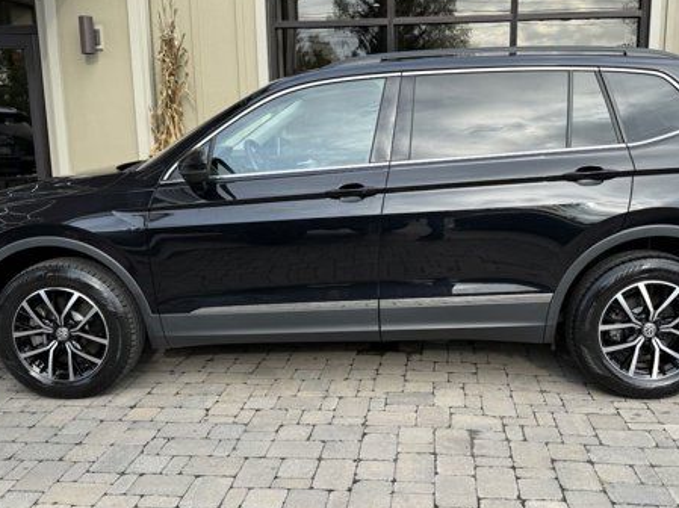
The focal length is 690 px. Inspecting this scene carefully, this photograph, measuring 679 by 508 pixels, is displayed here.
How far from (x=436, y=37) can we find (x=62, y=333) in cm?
493

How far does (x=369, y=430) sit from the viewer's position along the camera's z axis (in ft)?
11.3

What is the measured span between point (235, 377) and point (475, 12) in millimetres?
4736

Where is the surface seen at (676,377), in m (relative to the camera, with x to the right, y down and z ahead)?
(1.82, 0.67, 3.64)

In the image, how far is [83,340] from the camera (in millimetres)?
3943

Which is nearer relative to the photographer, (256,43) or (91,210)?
(91,210)

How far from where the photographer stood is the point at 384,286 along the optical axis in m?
3.71

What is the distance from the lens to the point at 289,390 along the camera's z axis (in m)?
3.97

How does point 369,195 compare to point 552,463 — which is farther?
point 369,195

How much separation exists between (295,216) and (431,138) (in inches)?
33.3

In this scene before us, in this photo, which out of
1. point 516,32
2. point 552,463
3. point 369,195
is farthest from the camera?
point 516,32

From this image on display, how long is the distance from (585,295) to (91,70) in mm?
5795

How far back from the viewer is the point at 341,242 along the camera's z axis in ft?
12.0

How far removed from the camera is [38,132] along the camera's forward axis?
7.67 metres

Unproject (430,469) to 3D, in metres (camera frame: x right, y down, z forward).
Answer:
(0.41, 0.96, 3.06)

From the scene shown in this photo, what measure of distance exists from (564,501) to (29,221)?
305 centimetres

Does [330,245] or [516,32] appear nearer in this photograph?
[330,245]

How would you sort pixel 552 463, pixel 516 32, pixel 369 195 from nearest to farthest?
1. pixel 552 463
2. pixel 369 195
3. pixel 516 32

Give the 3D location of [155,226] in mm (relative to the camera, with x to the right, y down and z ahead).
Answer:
(-995, -152, 3752)

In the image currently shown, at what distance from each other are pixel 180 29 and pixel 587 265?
210 inches

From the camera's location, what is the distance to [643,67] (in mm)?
3624

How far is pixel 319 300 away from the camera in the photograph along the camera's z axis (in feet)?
12.3

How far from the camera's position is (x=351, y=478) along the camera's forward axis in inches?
119
